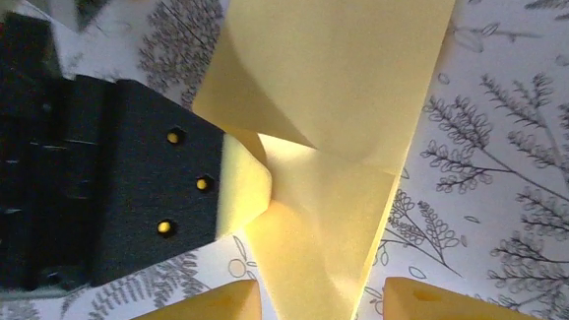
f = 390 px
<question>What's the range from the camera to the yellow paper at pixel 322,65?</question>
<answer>15.7 cm.</answer>
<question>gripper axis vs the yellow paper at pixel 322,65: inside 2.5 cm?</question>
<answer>No.</answer>
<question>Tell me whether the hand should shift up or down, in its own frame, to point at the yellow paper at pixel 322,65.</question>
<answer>Up.</answer>
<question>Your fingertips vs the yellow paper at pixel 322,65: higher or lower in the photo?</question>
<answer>Lower.</answer>
